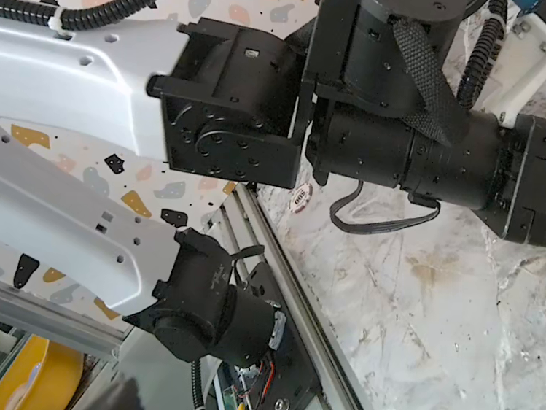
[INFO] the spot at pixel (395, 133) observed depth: 26.6 cm
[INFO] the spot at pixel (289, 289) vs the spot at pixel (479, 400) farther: the spot at pixel (289, 289)
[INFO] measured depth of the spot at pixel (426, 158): 26.8 cm
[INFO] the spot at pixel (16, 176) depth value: 37.4 cm
